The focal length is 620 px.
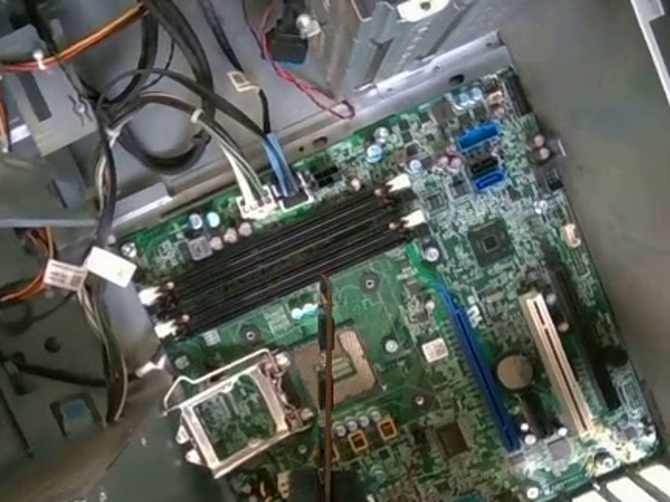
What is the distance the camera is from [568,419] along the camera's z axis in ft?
1.17

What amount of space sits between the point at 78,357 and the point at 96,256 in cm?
7.9

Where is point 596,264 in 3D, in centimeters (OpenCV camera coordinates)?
(14.9, 0.8, 36.3)

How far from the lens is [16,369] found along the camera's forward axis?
35.2 cm

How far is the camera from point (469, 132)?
34.6cm

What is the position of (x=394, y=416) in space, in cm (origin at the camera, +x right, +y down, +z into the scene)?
(3.5, 9.7, 35.8)

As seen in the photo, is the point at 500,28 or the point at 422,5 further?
the point at 500,28

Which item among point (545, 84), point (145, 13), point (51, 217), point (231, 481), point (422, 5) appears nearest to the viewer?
point (422, 5)

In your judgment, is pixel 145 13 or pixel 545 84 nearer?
pixel 145 13

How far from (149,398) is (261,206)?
5.03 inches

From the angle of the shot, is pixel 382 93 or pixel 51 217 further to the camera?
pixel 382 93

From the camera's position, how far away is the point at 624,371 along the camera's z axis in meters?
0.37

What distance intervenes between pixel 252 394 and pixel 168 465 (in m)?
0.07

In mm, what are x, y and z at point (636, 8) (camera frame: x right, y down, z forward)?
(92, -74, 203)

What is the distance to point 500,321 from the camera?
0.36m

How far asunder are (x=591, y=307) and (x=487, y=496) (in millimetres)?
127

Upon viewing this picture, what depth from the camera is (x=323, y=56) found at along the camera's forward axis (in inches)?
12.70

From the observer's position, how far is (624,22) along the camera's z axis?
25.5 cm

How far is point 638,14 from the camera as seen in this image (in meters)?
0.20

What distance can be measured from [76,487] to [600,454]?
296mm

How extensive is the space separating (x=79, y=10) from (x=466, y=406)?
12.63 inches

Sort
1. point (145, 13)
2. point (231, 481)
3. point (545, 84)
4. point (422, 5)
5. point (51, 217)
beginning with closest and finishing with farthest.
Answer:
point (422, 5)
point (51, 217)
point (145, 13)
point (545, 84)
point (231, 481)

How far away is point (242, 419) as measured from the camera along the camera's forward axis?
1.160ft
